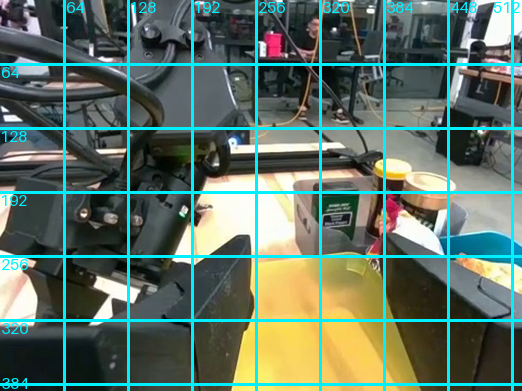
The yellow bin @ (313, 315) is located 29 cm from the end effector's fingertips.
